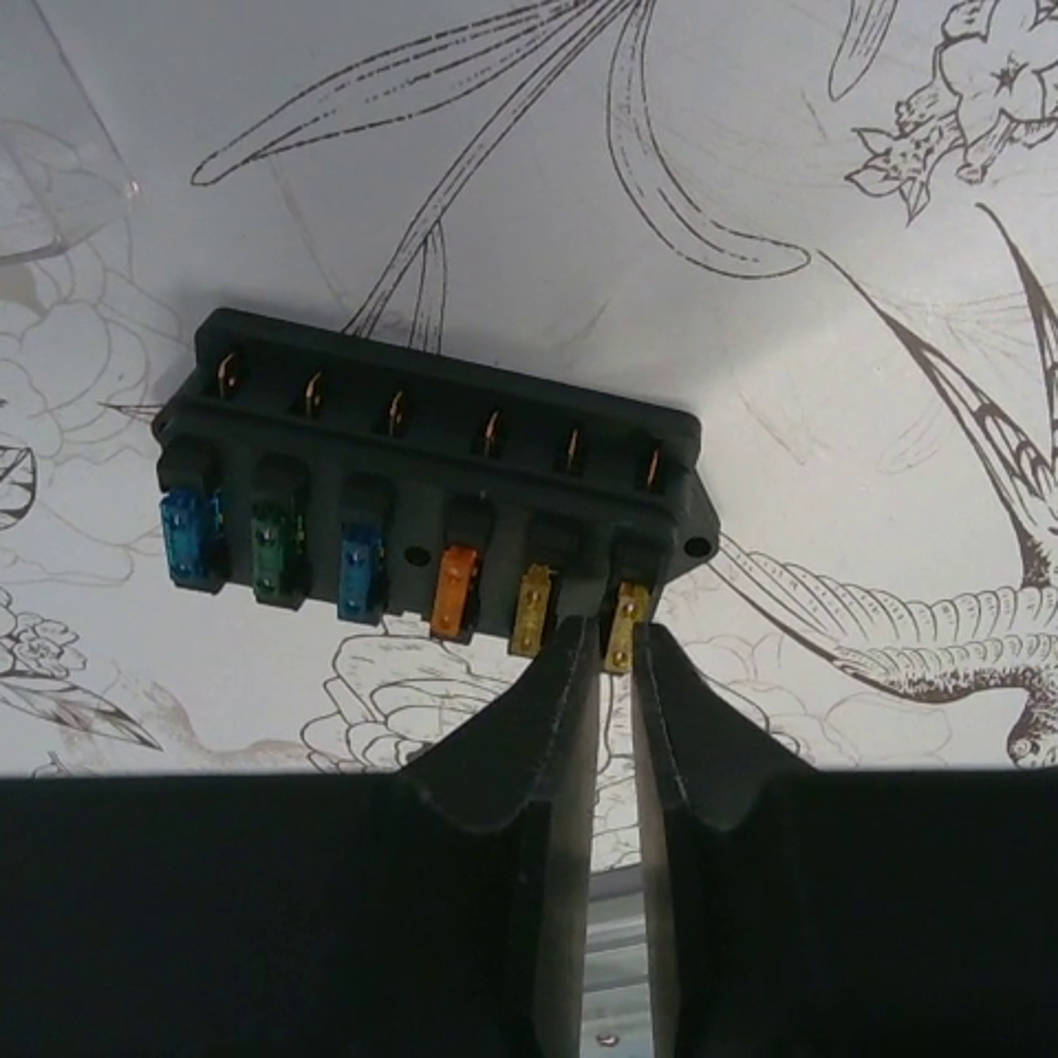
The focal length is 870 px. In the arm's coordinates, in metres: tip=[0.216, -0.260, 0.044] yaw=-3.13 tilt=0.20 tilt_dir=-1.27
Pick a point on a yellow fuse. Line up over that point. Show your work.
Yellow fuse: at (633, 600)
Where the gripper would land: (591, 593)
Offset right in the picture ≈ 0.008 m
Offset up in the picture ≈ 0.002 m
Picture right, in the arm's axes = (cos(yaw), sin(yaw)) = (cos(-3.13), sin(-3.13)) = (-1.000, -0.012)
Picture up, in the arm's axes = (-sin(yaw), cos(yaw)) = (0.012, -1.000)
Move = offset right × picture right + offset up × picture up = 0.008 × (-1.000, -0.012) + 0.002 × (0.012, -1.000) = (-0.008, -0.002) m
New position = tip + move = (0.216, -0.260) + (-0.008, -0.002) = (0.208, -0.262) m
Distance to move = √((-0.008)² + (-0.002)²) = 0.008 m
Already lined up (within 0.02 m)? 0.008 < 0.02, so yes
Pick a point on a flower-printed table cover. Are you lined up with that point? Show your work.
Flower-printed table cover: at (970, 265)
Where the gripper would land: (591, 593)
Offset right in the picture ≈ 0.063 m
Offset up in the picture ≈ 0.052 m
Picture right, in the arm's axes = (cos(yaw), sin(yaw)) = (cos(-3.13), sin(-3.13)) = (-1.000, -0.012)
Picture up, in the arm's axes = (-sin(yaw), cos(yaw)) = (0.012, -1.000)
Move = offset right × picture right + offset up × picture up = 0.063 × (-1.000, -0.012) + 0.052 × (0.012, -1.000) = (-0.062, -0.053) m
New position = tip + move = (0.216, -0.260) + (-0.062, -0.053) = (0.154, -0.313) m
Distance to move = √((-0.062)² + (-0.053)²) = 0.082 m
Lined up (within 0.02 m)? 0.082 ≥ 0.02, so no
